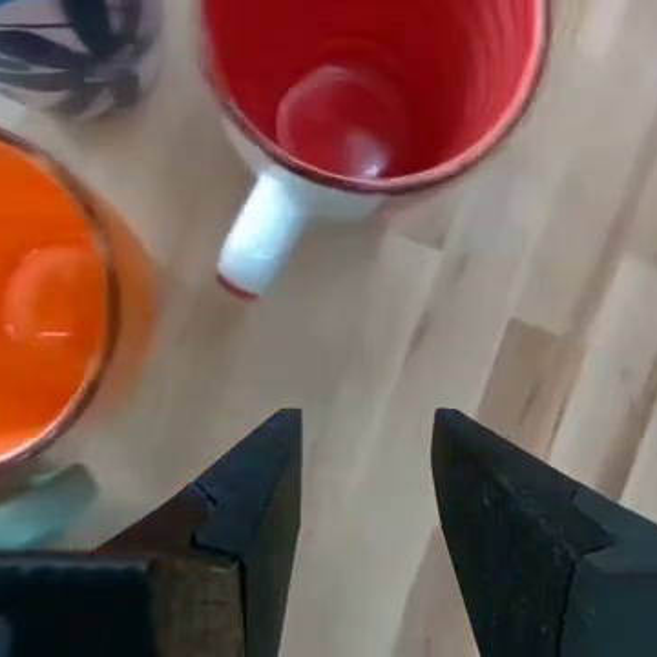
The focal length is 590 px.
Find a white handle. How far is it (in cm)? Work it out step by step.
Pixel: (274, 212)
Endpoints: (236, 223), (291, 253)
Span in the image = sqrt((291 - 236)^2 + (253 - 223)^2) = 63 px
Real span: about 1.6 cm
Distance = focal length * real span / span in the image = 590 * 1.6 / 63 = 15.0 cm
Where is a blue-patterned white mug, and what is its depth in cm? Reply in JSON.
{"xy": [64, 53], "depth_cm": 16.1}
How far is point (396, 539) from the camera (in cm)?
29.9
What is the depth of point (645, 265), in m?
0.302
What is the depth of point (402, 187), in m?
0.138
